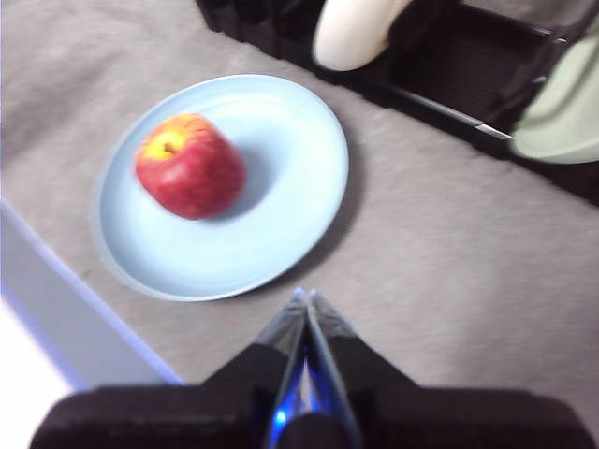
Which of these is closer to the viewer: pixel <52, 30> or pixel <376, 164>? pixel <376, 164>
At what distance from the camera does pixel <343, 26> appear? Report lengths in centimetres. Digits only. 25.0
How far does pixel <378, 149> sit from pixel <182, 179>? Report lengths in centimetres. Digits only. 15.3
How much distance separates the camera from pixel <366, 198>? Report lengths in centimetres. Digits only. 31.7
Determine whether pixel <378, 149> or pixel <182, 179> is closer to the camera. pixel <182, 179>
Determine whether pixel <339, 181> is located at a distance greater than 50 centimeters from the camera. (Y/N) N
